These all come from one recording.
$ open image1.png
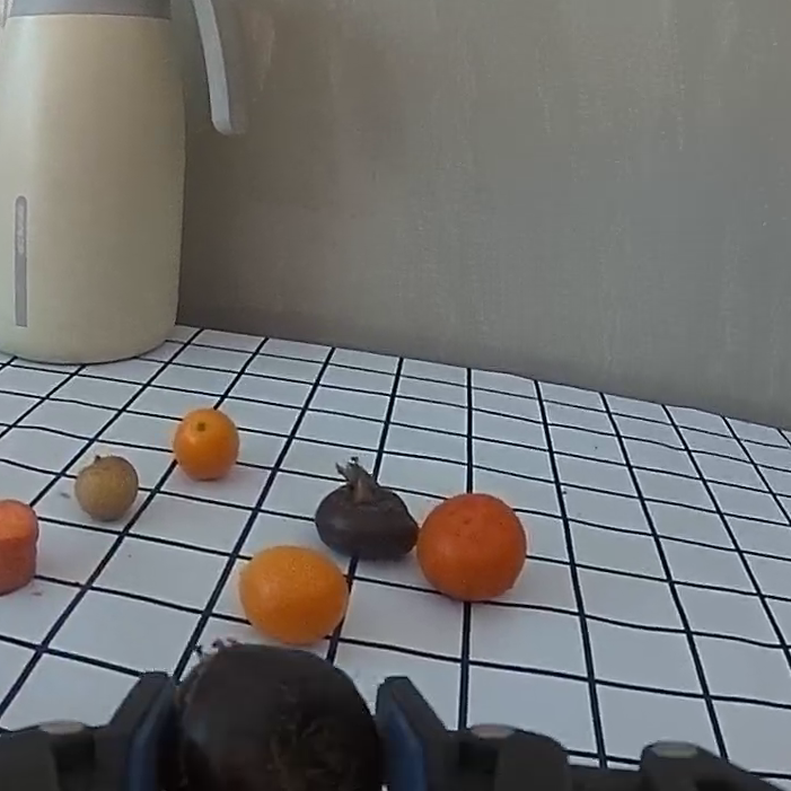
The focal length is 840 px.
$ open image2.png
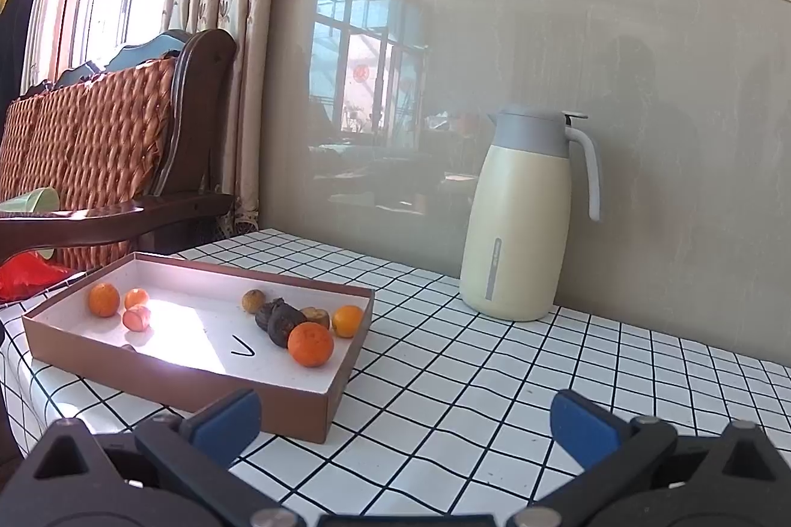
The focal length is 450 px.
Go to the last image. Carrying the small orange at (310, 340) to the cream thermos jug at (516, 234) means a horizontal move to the right in the frame.
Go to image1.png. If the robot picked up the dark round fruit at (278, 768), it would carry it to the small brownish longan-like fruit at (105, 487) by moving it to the left in the frame.
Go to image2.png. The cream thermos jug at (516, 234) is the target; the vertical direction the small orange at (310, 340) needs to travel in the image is up.
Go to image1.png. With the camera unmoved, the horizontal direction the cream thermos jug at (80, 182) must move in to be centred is right.
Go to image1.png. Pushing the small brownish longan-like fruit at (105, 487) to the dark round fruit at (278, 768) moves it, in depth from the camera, closer
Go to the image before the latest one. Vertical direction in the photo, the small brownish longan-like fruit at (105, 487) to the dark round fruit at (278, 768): down.
